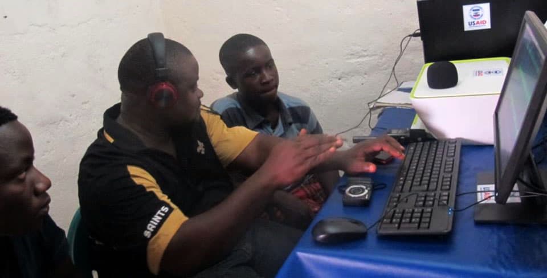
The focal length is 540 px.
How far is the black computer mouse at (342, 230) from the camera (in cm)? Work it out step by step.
Endpoints: (311, 232), (367, 228)
Actual span: about 9.8 cm
Apparent span = sqrt((367 - 311)^2 + (232 - 228)^2) = 56 px
Depth = focal length * actual span / apparent span = 540 * 9.8 / 56 = 94.5 cm
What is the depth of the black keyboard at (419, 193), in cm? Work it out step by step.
Endpoints: (421, 141), (421, 235)
Actual span: about 18.0 cm
Apparent span = 235 - 141 = 94 px
Depth = focal length * actual span / apparent span = 540 * 18.0 / 94 = 103.4 cm
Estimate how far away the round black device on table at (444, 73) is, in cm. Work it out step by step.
Endpoints: (426, 75), (458, 75)
Actual span: about 8.0 cm
Apparent span = 458 - 426 = 32 px
Depth = focal length * actual span / apparent span = 540 * 8.0 / 32 = 135.0 cm
